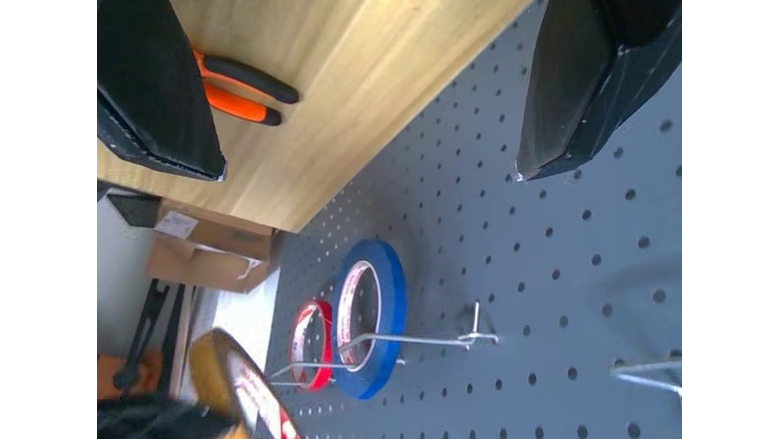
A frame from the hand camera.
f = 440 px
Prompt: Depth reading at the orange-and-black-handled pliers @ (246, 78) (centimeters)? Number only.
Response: 36.8

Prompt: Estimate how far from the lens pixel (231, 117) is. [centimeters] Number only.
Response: 42.8

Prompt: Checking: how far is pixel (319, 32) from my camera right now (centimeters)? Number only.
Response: 34.1

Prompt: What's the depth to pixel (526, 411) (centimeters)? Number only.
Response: 23.7

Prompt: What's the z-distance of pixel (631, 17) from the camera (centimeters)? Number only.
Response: 5.8

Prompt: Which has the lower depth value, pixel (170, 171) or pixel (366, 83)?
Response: pixel (170, 171)

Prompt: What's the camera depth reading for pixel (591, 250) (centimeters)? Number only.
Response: 22.8

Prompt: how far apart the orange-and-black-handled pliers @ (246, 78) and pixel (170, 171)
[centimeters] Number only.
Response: 30.6

